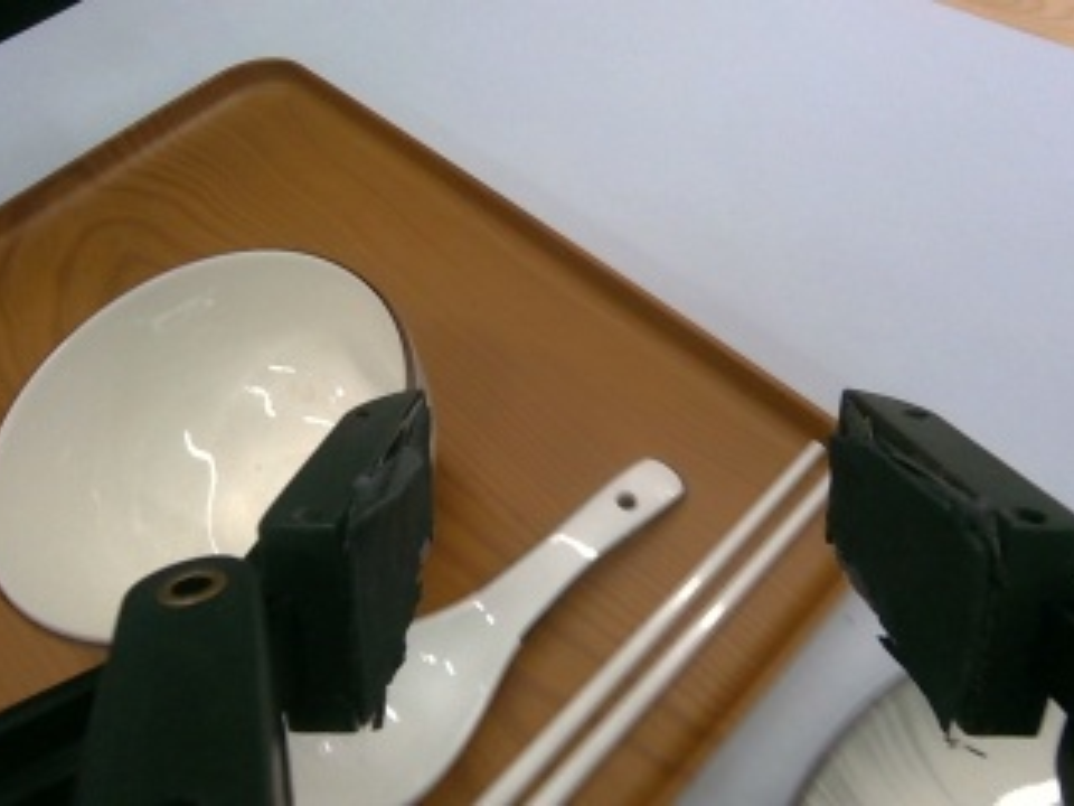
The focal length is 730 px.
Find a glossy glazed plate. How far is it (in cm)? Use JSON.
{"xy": [172, 414], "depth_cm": 21.5}
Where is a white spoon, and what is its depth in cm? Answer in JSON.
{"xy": [374, 764], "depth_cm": 18.2}
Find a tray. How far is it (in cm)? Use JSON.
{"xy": [582, 384], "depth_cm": 25.2}
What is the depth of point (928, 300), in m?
0.255
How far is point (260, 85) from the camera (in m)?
0.374
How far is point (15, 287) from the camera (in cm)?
32.1
